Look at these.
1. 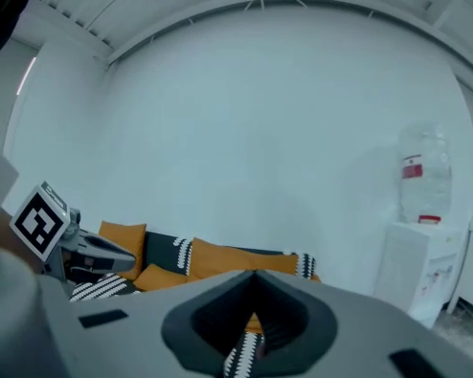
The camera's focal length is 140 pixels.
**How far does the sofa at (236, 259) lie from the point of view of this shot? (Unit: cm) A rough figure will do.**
63 cm.

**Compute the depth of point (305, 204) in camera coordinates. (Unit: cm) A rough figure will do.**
69 cm.

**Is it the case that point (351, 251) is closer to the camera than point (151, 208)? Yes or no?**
Yes.

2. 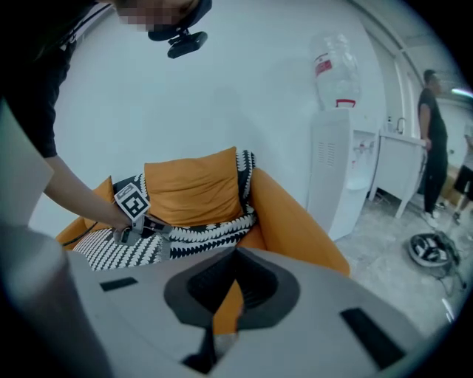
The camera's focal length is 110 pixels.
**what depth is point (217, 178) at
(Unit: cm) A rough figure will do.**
49 cm.

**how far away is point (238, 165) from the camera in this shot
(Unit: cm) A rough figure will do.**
61 cm.

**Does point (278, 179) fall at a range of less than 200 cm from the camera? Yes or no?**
Yes.

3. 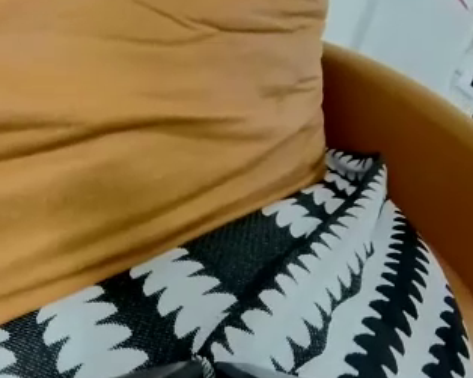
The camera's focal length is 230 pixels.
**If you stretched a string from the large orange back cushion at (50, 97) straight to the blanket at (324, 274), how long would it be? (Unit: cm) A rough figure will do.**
19 cm.

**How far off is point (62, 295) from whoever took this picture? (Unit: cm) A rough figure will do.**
10 cm.

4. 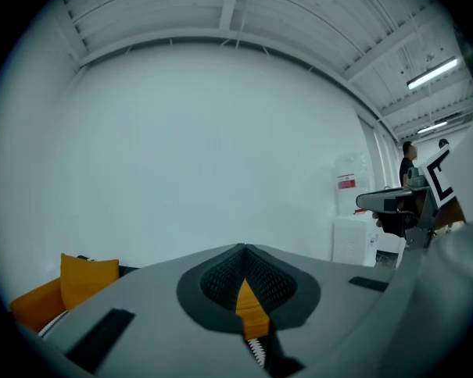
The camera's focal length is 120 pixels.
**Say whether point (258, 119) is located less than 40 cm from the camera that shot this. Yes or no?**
No.

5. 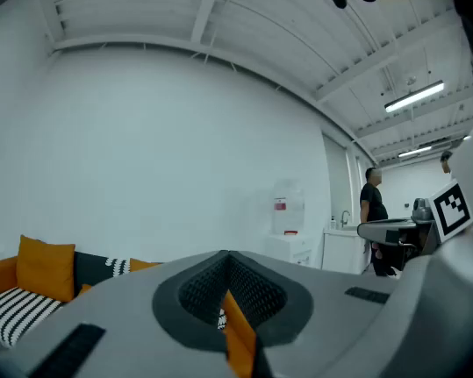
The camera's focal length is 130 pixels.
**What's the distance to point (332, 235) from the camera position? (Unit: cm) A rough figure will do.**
149 cm.

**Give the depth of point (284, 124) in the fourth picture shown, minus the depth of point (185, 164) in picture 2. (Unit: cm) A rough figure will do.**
29 cm.

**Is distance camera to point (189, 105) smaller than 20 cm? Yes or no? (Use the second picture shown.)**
No.

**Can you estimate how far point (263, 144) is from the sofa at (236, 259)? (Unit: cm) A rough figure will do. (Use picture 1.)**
61 cm.

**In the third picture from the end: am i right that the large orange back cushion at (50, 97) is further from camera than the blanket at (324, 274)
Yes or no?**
No.

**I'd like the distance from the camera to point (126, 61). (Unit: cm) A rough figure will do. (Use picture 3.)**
10 cm.

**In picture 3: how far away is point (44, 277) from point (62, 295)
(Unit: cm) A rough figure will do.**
2 cm.

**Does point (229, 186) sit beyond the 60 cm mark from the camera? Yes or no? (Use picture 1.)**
Yes.

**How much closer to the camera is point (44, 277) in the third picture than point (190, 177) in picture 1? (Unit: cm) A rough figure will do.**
82 cm.

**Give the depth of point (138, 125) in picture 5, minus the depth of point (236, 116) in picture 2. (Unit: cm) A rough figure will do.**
23 cm.

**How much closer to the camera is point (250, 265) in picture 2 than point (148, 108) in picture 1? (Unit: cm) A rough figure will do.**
99 cm.

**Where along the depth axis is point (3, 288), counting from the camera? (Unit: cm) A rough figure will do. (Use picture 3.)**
7 cm.

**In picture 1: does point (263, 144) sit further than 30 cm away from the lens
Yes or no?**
Yes.

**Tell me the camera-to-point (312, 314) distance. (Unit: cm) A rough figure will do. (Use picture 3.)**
13 cm.

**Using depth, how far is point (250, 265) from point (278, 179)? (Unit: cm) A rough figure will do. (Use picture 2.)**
73 cm.

